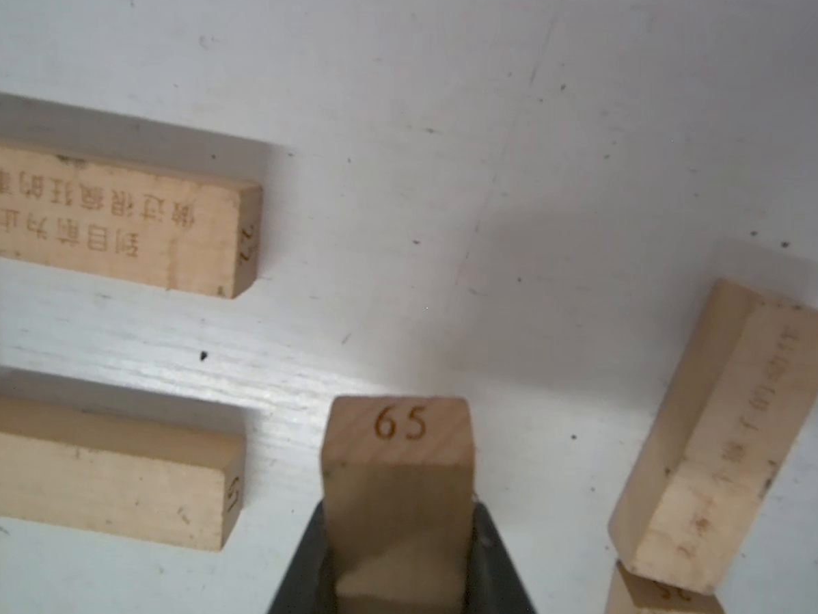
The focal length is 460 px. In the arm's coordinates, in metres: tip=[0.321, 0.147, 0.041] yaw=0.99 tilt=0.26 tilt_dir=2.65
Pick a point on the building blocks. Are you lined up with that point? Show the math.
Building blocks: pixel (85, 214)
Going straight down, the gripper lands at: (400, 530)
Error right in the picture ≈ -0.071 m
Error up in the picture ≈ 0.059 m
Picture right, in the arm's axes = (cos(yaw), sin(yaw)) = (cos(0.99), sin(0.99)) = (0.549, 0.836)
Picture up, in the arm's axes = (-sin(yaw), cos(yaw)) = (-0.836, 0.549)
Move = error right * picture right + error up * picture up = -0.071 * (0.549, 0.836) + 0.059 * (-0.836, 0.549) = (-0.088, -0.027) m
Goal = tip + move = (0.321, 0.147) + (-0.088, -0.027) = (0.233, 0.120) m
Length of the move = sqrt((-0.088)^2 + (-0.027)^2) = 0.092 m
Lined up (within 0.02 m)? 0.092 >= 0.02, so no
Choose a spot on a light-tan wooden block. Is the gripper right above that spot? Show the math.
Light-tan wooden block: pixel (397, 448)
Going straight down, the gripper lands at: (400, 530)
Error right in the picture ≈ -0.001 m
Error up in the picture ≈ 0.028 m
Picture right, in the arm's axes = (cos(yaw), sin(yaw)) = (cos(0.99), sin(0.99)) = (0.549, 0.836)
Picture up, in the arm's axes = (-sin(yaw), cos(yaw)) = (-0.836, 0.549)
Move = error right * picture right + error up * picture up = -0.001 * (0.549, 0.836) + 0.028 * (-0.836, 0.549) = (-0.024, 0.015) m
Goal = tip + move = (0.321, 0.147) + (-0.024, 0.015) = (0.297, 0.162) m
Length of the move = sqrt((-0.024)^2 + 0.015^2) = 0.028 m
Lined up (within 0.02 m)? 0.028 >= 0.02, so no
